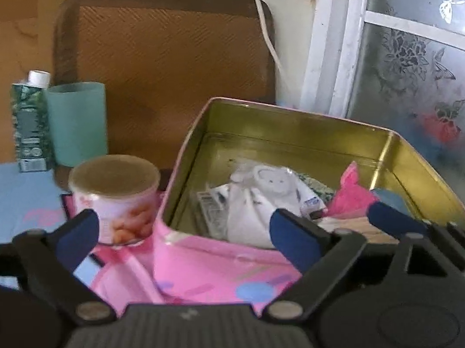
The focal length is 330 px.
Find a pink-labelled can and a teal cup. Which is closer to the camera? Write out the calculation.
Pink-labelled can: at (116, 185), depth ≈ 28.5 cm
Teal cup: at (75, 105), depth ≈ 38.6 cm
Comparison: 28.5 < 38.6
Closer to the camera: pink-labelled can
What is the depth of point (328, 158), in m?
0.474
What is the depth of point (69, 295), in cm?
6.3
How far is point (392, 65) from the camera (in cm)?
47.7
